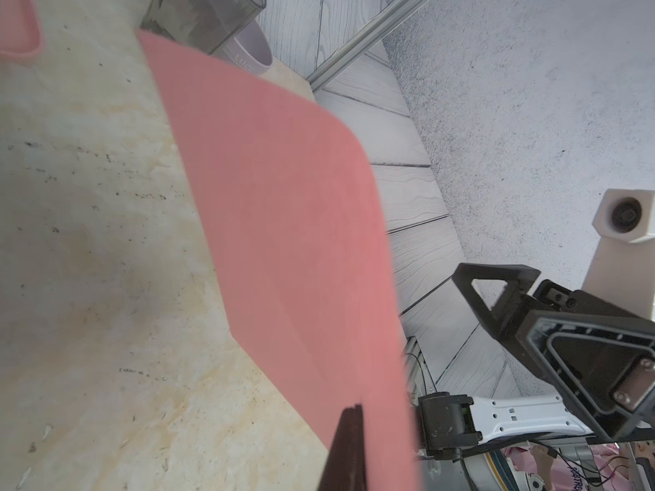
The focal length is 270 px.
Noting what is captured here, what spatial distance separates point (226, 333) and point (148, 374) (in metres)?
0.078

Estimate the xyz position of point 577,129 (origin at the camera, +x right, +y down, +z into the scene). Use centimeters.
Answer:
(52.3, -22.7, 53.5)

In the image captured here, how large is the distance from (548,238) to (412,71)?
0.491 meters

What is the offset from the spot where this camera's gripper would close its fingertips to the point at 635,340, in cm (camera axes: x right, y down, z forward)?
(15.1, -0.9, 3.4)

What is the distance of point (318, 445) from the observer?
0.348 m

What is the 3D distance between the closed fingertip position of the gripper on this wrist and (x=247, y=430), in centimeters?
24.6

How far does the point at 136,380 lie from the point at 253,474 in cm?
14.3

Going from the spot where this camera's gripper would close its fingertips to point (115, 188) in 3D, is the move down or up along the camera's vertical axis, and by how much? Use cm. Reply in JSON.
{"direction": "up", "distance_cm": 10.2}

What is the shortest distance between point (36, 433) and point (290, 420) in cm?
21.9

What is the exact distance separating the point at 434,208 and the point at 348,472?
70.3 centimetres

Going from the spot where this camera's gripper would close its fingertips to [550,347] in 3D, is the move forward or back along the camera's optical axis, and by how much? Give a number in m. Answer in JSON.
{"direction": "forward", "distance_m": 0.042}

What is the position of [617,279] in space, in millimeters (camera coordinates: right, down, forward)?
(190, 20, 161)

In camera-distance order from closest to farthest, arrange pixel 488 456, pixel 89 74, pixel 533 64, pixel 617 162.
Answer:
1. pixel 89 74
2. pixel 617 162
3. pixel 533 64
4. pixel 488 456

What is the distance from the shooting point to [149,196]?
29.5cm

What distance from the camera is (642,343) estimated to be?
0.123 meters

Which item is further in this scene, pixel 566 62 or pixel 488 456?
pixel 488 456

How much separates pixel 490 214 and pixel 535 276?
0.502 m

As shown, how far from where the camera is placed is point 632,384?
12.4 centimetres

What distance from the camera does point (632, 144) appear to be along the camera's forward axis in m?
0.494

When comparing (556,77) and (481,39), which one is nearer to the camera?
(556,77)

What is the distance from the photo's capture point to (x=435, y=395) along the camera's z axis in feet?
1.350

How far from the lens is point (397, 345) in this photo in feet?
0.191

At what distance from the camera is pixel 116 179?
10.91 inches

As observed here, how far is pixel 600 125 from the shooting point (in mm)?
516

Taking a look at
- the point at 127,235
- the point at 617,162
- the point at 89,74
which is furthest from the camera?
the point at 617,162

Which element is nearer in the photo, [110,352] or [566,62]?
[110,352]

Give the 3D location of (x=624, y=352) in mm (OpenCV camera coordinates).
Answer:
(159, 53, 129)
